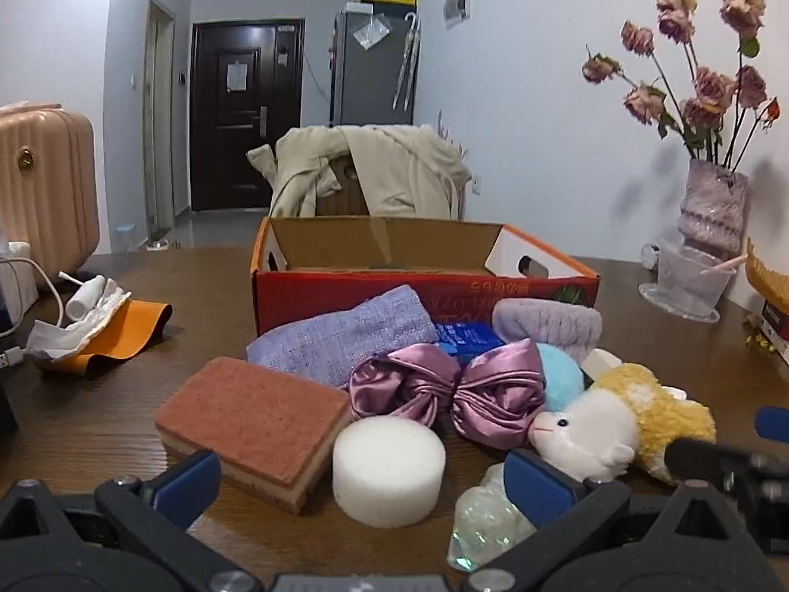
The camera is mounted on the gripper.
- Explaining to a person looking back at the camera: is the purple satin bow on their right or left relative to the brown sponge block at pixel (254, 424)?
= left
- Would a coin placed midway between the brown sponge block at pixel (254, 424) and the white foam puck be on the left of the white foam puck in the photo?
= yes
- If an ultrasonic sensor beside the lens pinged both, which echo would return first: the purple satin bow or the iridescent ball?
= the iridescent ball
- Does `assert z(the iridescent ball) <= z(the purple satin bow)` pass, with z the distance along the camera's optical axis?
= yes
